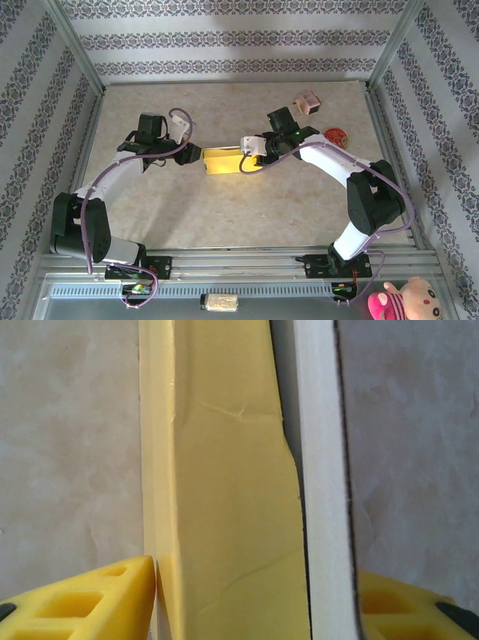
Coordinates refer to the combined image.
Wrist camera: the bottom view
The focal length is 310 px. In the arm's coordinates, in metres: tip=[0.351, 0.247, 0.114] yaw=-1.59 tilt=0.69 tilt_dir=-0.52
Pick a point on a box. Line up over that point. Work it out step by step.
Box: at (225, 499)
Going straight down, the gripper lands at: (227, 572)
Offset right in the picture ≈ -0.012 m
Offset up in the picture ≈ 0.022 m
Picture right, in the arm's axes = (cos(yaw), sin(yaw)) = (cos(-1.59), sin(-1.59)) = (-0.019, -1.000)
Picture up, in the arm's axes = (-sin(yaw), cos(yaw)) = (1.000, -0.019)
Move = offset right * picture right + offset up * picture up = -0.012 * (-0.019, -1.000) + 0.022 * (1.000, -0.019) = (0.022, 0.012) m
Target = tip + move = (0.351, 0.247) + (0.022, 0.012) = (0.373, 0.259) m
Distance to move = sqrt(0.022^2 + 0.012^2) = 0.025 m
Lined up to begin with (within 0.02 m)? 0.025 >= 0.02, so no
